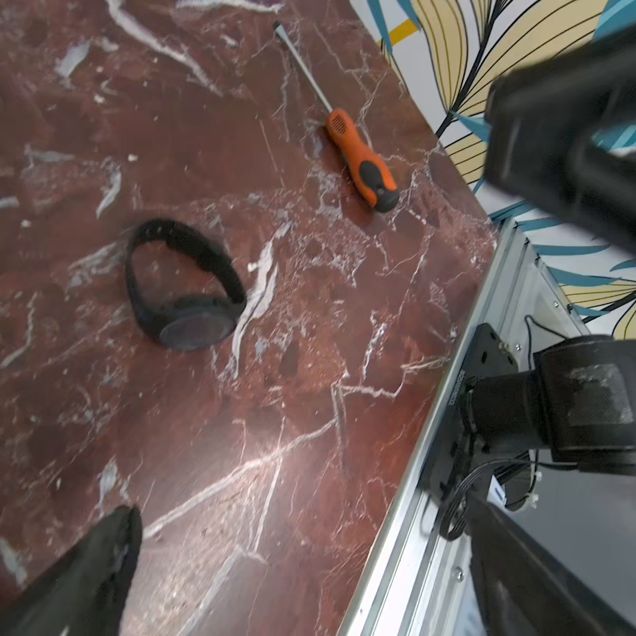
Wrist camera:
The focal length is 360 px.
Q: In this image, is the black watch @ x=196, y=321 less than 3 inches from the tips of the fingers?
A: no
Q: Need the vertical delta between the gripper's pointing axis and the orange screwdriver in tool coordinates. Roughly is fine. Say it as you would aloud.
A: two inches up
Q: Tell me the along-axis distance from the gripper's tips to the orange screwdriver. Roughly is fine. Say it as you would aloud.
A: eleven inches
